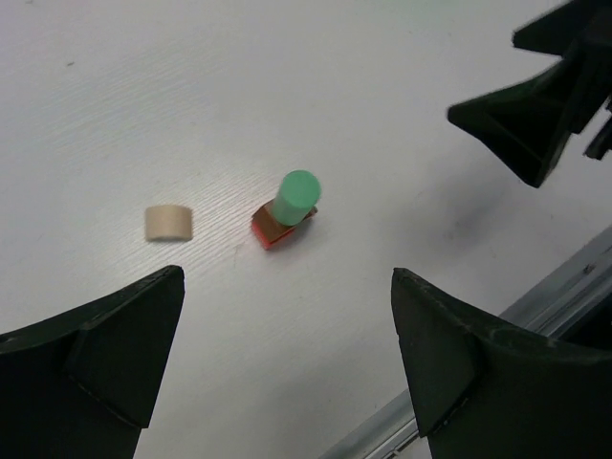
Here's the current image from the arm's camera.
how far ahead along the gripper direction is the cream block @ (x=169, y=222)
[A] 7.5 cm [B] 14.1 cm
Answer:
B
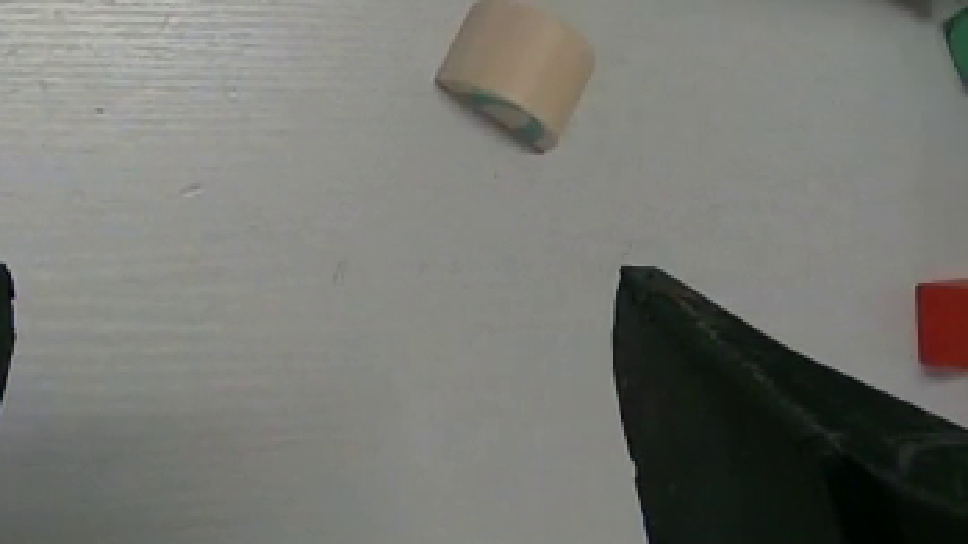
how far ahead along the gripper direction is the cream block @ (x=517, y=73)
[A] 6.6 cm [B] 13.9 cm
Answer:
B
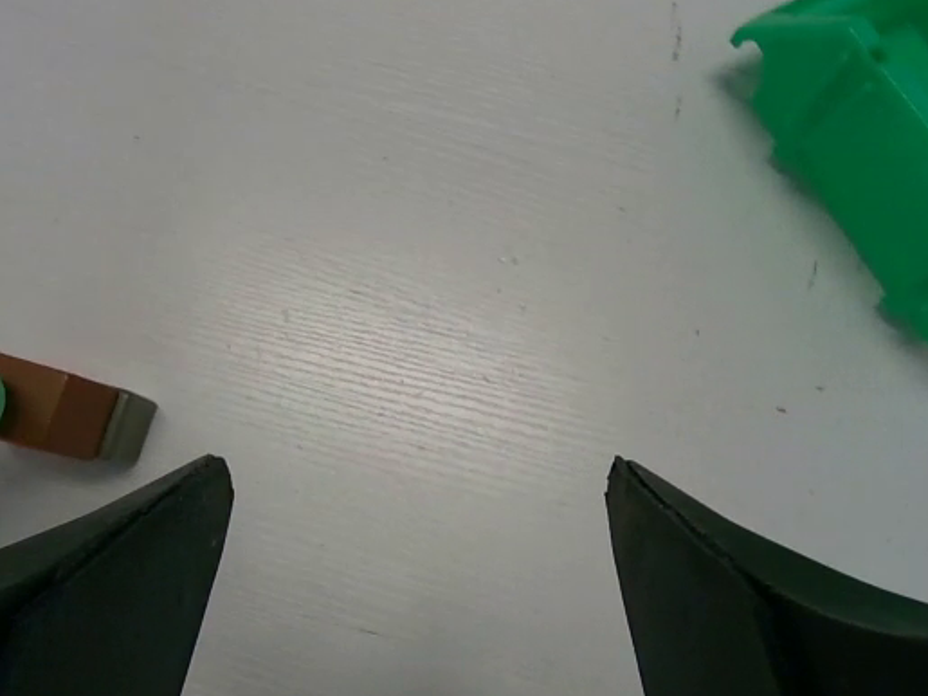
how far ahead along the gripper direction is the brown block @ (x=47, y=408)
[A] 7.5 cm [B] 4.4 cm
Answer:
A
